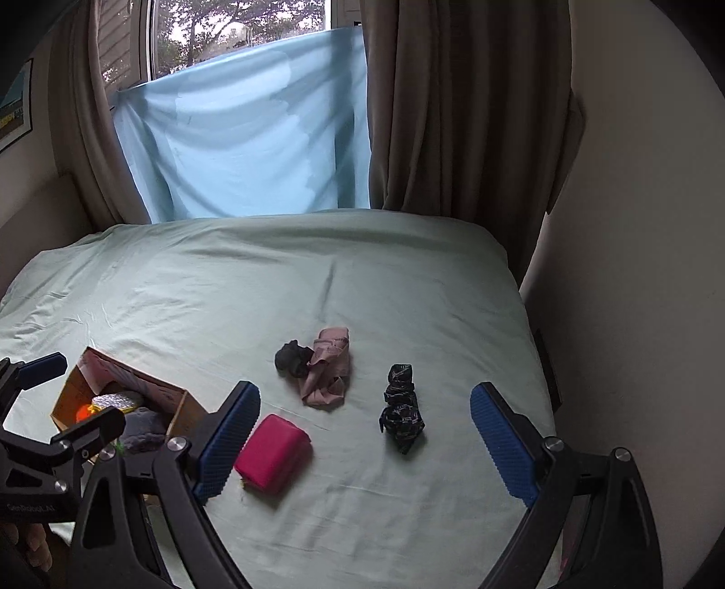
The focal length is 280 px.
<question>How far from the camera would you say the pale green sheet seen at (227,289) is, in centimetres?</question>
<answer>52.9 centimetres or so.</answer>
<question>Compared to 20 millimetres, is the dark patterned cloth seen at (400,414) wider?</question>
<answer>yes</answer>
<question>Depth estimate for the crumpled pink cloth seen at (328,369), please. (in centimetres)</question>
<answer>37.1 centimetres.</answer>
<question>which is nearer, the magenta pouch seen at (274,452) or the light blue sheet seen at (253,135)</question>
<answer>I'd say the magenta pouch.</answer>
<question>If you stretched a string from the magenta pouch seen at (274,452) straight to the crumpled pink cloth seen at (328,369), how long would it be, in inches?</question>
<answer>Straight line: 5.3 inches.</answer>
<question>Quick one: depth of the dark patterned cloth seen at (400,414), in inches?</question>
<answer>Estimated at 12.4 inches.</answer>
